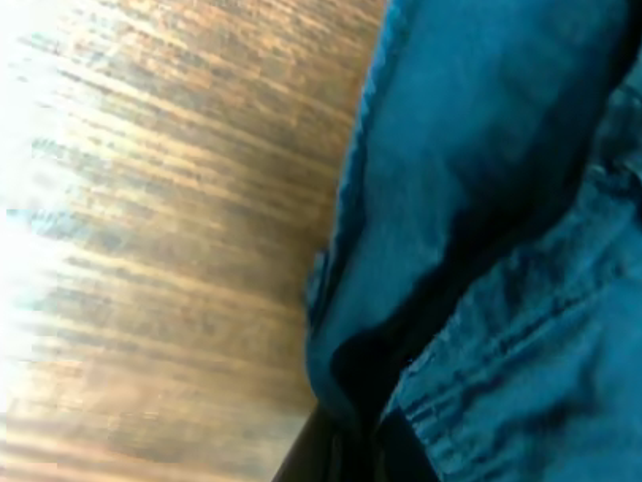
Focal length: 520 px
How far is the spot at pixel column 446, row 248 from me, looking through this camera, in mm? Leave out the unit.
85
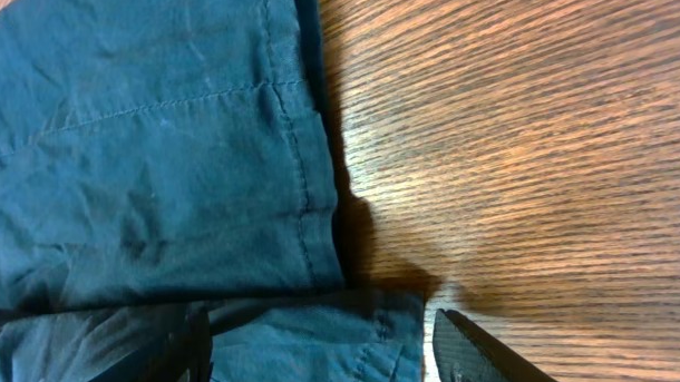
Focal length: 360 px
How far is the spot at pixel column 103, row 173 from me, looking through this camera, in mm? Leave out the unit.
155
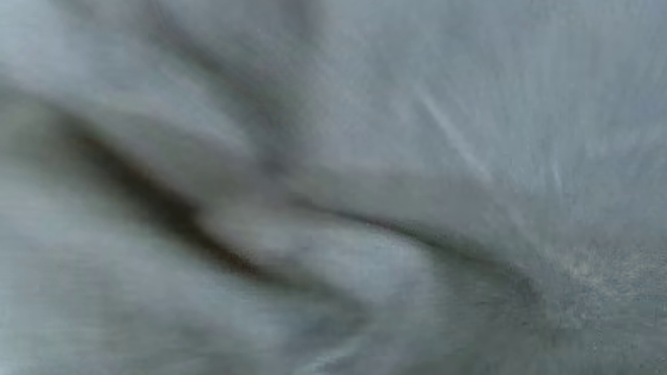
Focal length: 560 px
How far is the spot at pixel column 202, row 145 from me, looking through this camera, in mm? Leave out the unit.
131
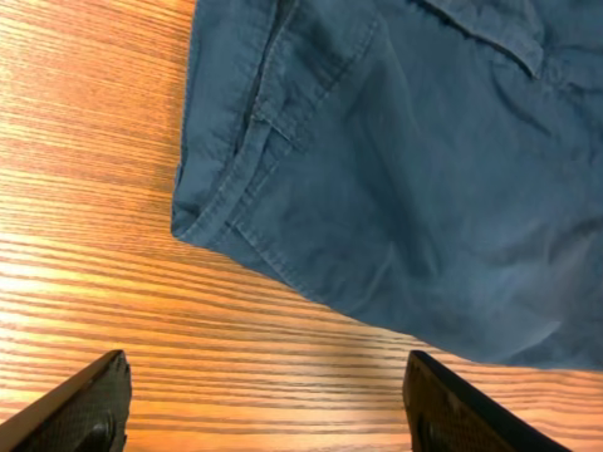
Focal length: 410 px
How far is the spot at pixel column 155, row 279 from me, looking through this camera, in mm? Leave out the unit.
225
